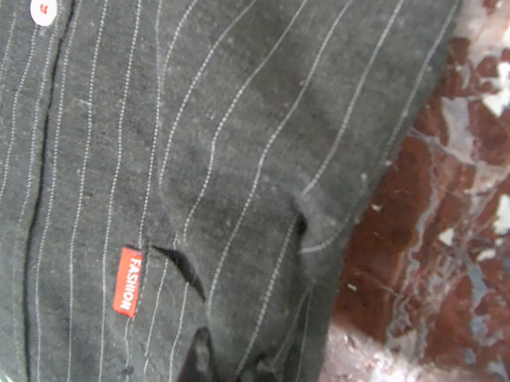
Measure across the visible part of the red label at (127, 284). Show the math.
Real size ≈ 2.2 cm
Opposite edges: (123, 314), (132, 249)
Apparent size = √((132 − 123)² + (314 − 249)²) = 66 px
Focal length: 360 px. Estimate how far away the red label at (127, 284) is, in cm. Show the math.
Depth = focal length × real size ÷ apparent size = 360 × 2.2 ÷ 66 = 12.0 cm
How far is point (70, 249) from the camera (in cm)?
12.8
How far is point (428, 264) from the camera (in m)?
0.106
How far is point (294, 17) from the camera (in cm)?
9.9
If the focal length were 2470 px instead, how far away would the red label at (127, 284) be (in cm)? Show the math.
Depth = focal length × real size ÷ apparent size = 2470 × 2.2 ÷ 66 = 82.3 cm
